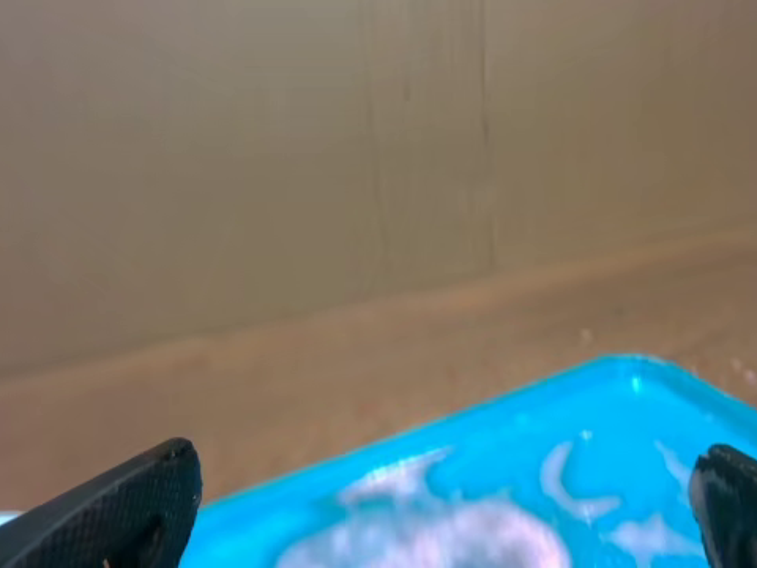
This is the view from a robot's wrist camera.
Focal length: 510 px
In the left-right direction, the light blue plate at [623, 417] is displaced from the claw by 138 mm to the right.
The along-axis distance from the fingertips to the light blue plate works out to 245 mm.
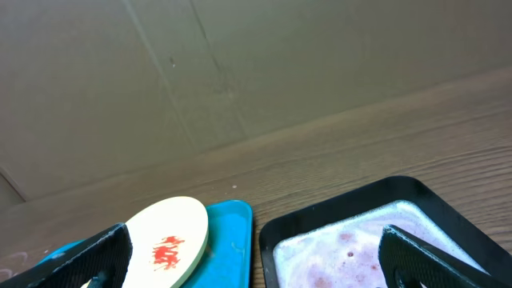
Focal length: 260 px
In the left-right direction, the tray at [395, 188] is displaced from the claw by 162 mm to the right.
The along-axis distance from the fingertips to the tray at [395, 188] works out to 177 mm.
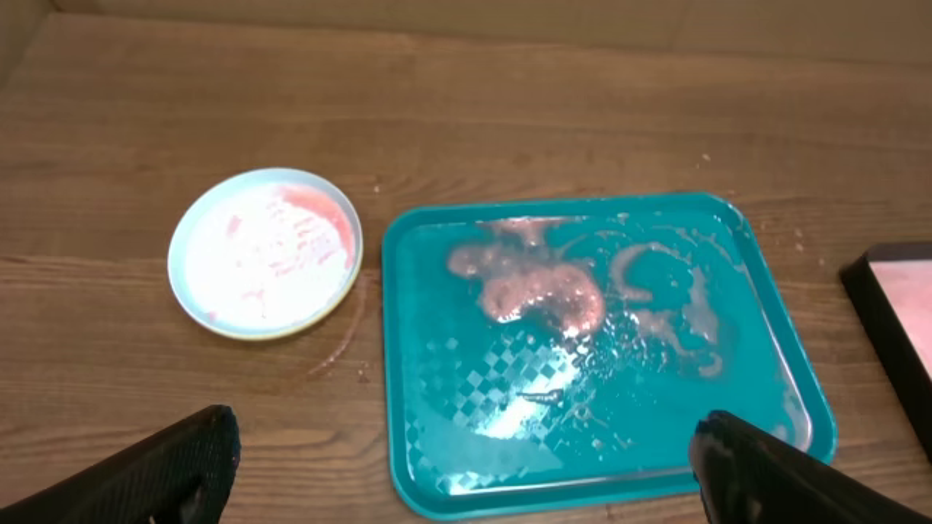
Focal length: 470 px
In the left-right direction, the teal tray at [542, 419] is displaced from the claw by 68 mm to the right.
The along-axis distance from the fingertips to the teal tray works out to 254 mm.
